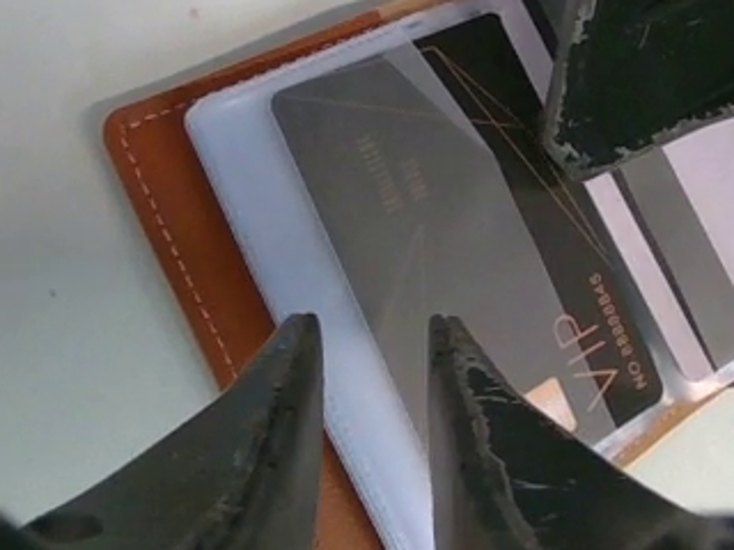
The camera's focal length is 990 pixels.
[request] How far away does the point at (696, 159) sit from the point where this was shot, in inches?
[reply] 7.9 in.
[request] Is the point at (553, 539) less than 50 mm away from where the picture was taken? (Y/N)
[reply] N
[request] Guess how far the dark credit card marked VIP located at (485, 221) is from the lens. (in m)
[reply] 0.187 m from the camera.
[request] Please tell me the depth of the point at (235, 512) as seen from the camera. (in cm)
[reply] Close to 7.9 cm.
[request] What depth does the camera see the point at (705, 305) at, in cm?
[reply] I'd say 19.9 cm.
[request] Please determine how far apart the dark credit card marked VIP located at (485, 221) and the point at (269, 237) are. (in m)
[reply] 0.043 m or so.
